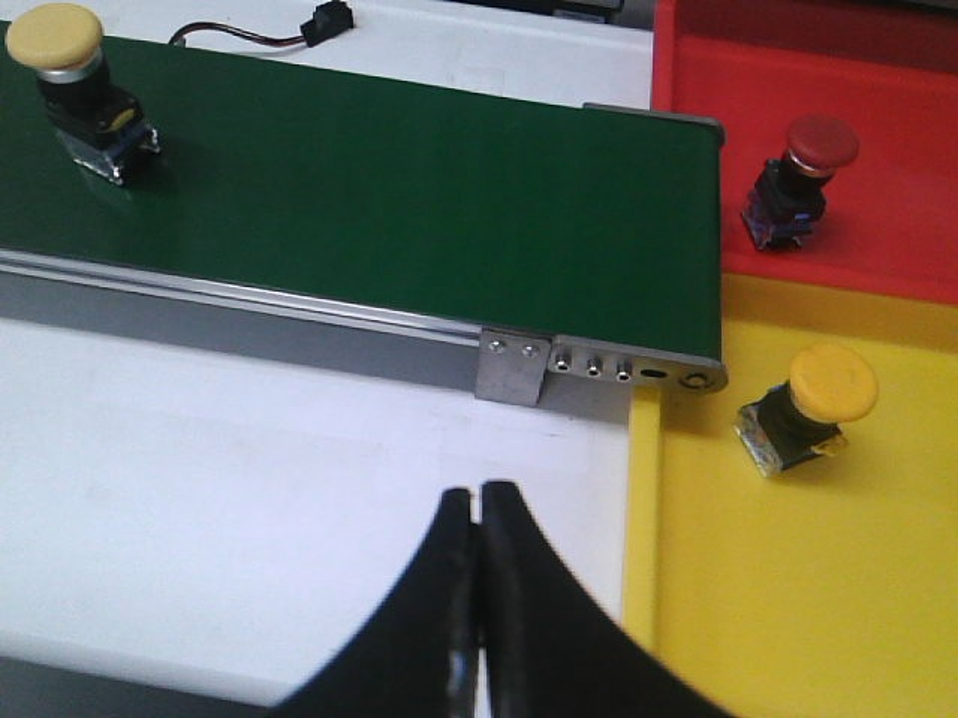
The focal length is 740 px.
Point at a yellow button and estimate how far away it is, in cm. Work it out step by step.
Location: (833, 382)
Edge pixels: (789, 382), (876, 382)
Span in the image = 876 − 789 = 87 px
Actual span ≈ 3.7 cm
Distance from the camera = focal length × actual span ÷ span in the image = 740 × 3.7 ÷ 87 = 31.5 cm
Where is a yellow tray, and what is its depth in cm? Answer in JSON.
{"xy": [797, 591], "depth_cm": 35.0}
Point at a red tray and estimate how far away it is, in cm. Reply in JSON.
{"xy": [746, 63], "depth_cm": 54.0}
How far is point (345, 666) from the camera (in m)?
0.068
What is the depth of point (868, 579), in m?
0.354
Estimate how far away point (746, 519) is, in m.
0.368
